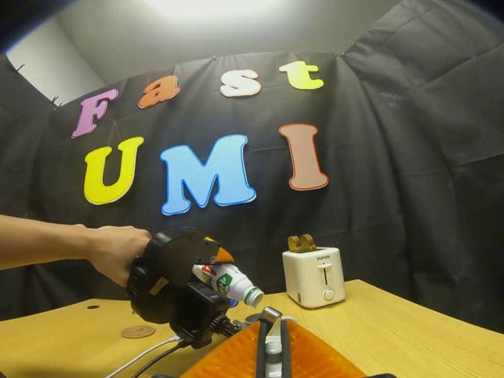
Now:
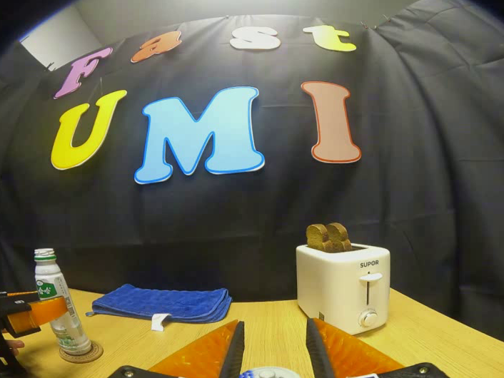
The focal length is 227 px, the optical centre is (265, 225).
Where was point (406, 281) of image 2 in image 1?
[370, 272]
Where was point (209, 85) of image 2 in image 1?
[209, 133]
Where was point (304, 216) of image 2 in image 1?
[287, 231]
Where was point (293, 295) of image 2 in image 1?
[284, 288]
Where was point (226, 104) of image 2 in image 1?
[224, 151]
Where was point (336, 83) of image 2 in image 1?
[306, 122]
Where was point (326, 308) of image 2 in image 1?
[300, 289]
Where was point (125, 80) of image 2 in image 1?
[138, 126]
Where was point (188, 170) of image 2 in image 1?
[202, 204]
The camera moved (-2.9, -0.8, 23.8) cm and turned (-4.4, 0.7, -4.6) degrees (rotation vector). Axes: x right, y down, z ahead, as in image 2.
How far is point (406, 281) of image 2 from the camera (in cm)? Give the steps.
Same point in image 1: (370, 272)
Lens distortion: too large to triangulate
Estimated depth ≈ 53.5 cm
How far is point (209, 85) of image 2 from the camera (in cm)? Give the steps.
Same point in image 1: (209, 133)
Lens distortion: too large to triangulate
Estimated depth ≈ 58.3 cm
